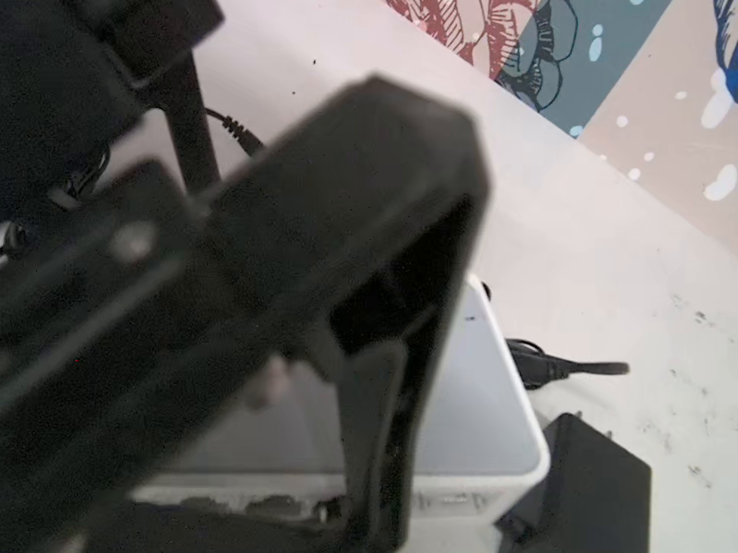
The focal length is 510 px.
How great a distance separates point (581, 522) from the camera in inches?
5.84

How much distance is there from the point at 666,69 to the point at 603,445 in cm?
35.8

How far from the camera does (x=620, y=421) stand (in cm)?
22.3

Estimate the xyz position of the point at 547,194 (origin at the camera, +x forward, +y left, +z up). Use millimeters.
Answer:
(340, -114, 48)

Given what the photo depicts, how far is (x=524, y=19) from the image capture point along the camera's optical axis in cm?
45.2

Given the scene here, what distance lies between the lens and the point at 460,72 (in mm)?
418

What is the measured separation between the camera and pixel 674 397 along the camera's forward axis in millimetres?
251

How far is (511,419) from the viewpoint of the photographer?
124 millimetres

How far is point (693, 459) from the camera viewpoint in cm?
22.6

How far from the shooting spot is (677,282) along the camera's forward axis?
0.333m

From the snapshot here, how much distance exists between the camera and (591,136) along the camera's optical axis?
46.0cm

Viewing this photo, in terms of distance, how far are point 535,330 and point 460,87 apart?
0.723 feet

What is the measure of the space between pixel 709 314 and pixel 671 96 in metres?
0.189

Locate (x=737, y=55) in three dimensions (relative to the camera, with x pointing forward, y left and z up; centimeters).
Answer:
(40.0, -27.1, 15.1)

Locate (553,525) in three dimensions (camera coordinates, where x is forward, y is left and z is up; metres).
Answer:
(0.145, -0.053, -0.068)
